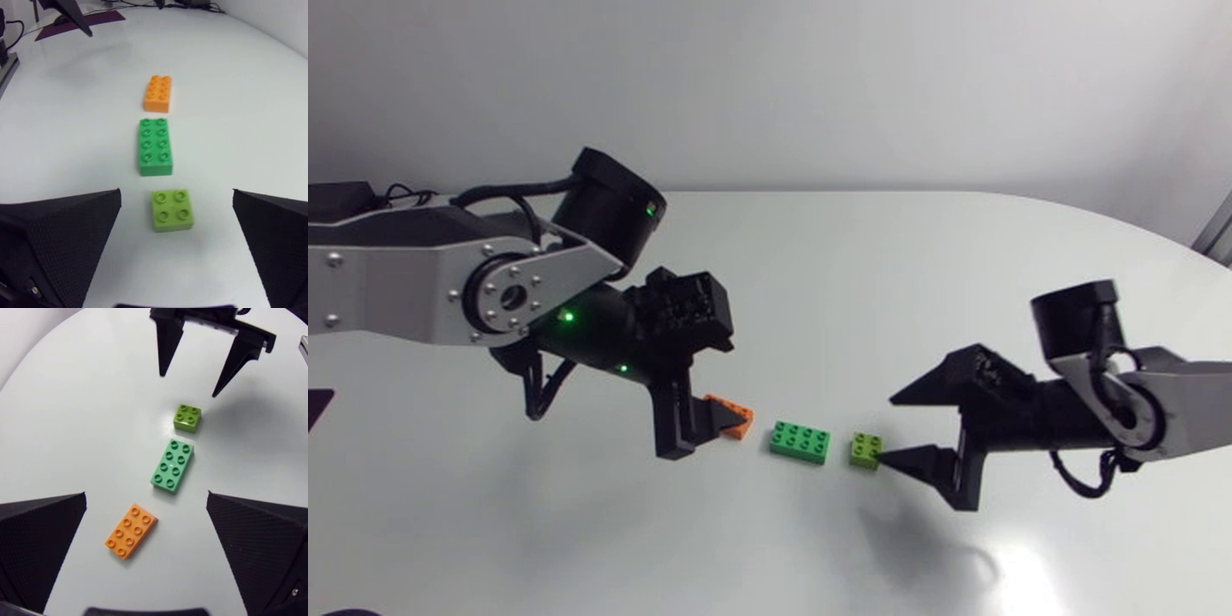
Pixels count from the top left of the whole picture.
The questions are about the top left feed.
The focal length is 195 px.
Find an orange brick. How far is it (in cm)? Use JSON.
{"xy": [157, 93], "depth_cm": 25.1}
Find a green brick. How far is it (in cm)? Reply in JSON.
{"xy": [153, 146], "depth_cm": 19.2}
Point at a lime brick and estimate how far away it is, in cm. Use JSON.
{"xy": [173, 210], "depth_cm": 15.2}
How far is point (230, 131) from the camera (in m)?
0.243
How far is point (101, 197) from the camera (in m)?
0.086
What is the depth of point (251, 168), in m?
0.207
